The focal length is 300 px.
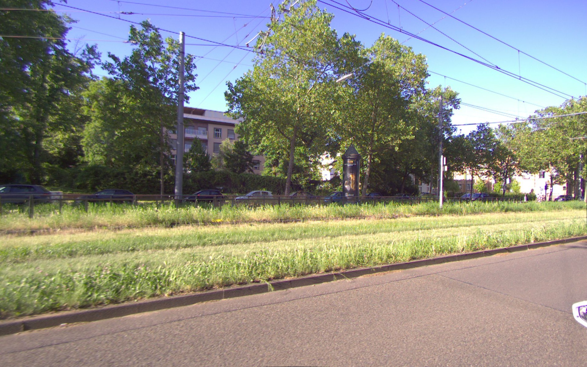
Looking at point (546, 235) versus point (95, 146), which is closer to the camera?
point (546, 235)

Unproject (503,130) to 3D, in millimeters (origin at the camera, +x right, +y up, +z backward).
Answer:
(29931, 7632, -43296)

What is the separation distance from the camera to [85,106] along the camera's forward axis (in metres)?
46.0

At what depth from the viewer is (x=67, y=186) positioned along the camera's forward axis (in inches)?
1216

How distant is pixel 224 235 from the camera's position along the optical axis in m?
7.59

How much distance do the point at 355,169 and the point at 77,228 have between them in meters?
20.8

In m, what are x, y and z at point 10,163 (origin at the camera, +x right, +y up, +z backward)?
(-28.45, 2.16, -30.03)

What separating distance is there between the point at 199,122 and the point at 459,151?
58275mm

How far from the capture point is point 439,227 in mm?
10457

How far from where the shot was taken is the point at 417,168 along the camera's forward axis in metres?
46.7

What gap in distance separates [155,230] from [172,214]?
1792 mm

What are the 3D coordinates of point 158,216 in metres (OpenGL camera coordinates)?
(-4.63, -1.01, -10.17)

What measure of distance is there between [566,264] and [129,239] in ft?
30.5

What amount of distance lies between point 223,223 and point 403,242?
20.9ft

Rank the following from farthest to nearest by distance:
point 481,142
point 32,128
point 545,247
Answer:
1. point 481,142
2. point 32,128
3. point 545,247

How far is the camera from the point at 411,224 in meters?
11.0

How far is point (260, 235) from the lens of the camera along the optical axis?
308 inches

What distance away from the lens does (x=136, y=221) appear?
31.5 feet

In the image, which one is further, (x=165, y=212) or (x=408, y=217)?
(x=408, y=217)

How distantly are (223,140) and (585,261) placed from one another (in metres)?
63.5

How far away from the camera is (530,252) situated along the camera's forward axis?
23.7 ft

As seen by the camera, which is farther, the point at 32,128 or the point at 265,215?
the point at 32,128

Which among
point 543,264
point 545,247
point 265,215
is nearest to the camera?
point 543,264
